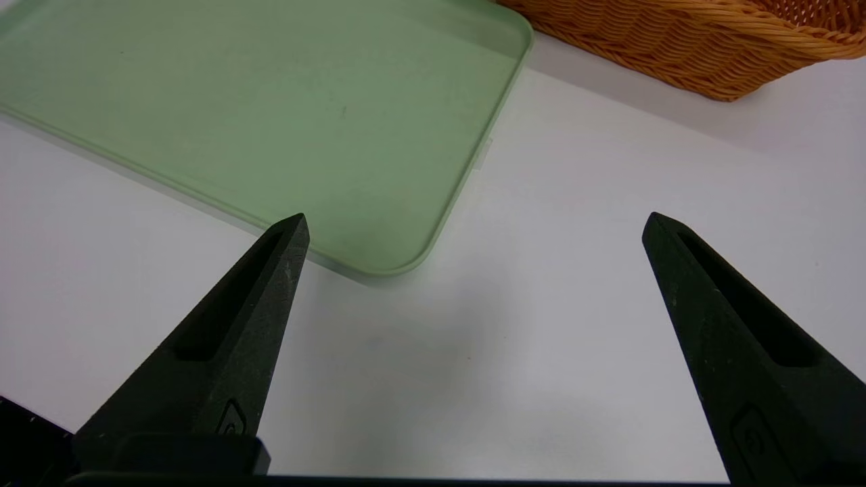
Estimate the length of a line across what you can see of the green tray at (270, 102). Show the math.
Actual size ~ 30.0 cm
Edges: (60, 137), (488, 137)
Apparent size = 488 - 60 = 428 px
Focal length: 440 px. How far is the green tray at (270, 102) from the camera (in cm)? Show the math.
Depth = focal length * actual size / apparent size = 440 * 30.0 / 428 = 30.8 cm
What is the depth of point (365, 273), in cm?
27.6
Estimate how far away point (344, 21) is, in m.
0.368
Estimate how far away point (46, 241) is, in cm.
27.4
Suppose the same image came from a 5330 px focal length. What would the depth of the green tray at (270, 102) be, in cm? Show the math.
Depth = focal length * actual size / apparent size = 5330 * 30.0 / 428 = 373.6 cm
